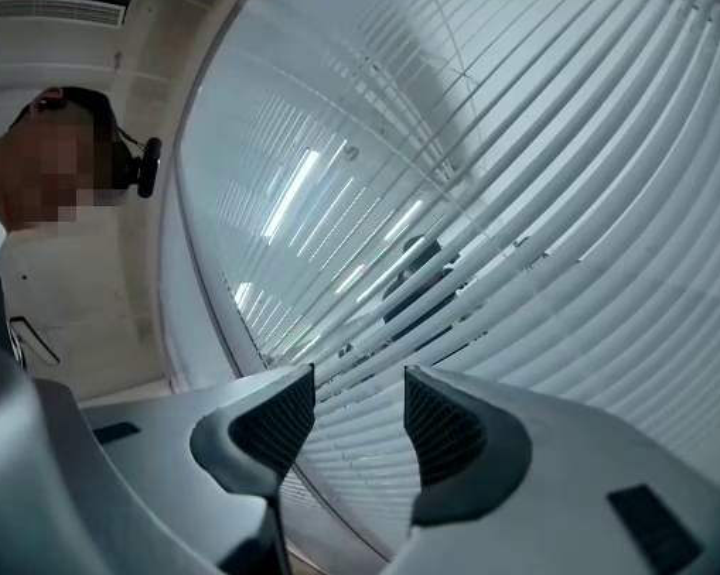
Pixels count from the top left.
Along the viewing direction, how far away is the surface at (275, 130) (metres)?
About 0.262 m.
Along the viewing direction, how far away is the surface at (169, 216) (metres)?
About 0.714 m.
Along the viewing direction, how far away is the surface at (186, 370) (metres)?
About 0.883 m.
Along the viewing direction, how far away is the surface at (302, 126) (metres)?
About 0.238 m.
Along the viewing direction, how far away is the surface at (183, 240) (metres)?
About 0.563 m.
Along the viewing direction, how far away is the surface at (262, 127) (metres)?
About 0.277 m.
